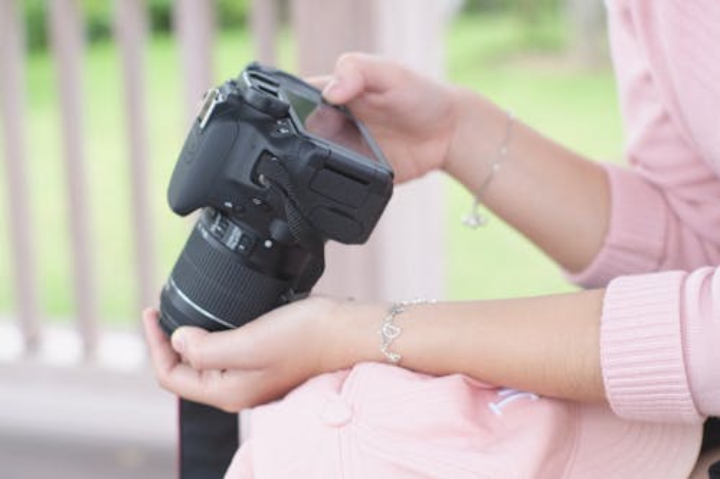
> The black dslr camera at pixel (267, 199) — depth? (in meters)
Around 0.996 meters.
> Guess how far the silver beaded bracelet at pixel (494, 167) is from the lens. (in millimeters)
Around 1185 millimeters.
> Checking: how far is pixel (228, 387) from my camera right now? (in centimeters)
Around 103.4 centimeters.
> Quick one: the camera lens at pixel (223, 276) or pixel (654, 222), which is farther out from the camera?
Pixel (654, 222).
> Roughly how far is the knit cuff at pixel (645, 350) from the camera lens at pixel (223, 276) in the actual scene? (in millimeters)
Around 238 millimeters.
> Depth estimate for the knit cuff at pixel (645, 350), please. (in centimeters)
Around 95.1 centimeters.
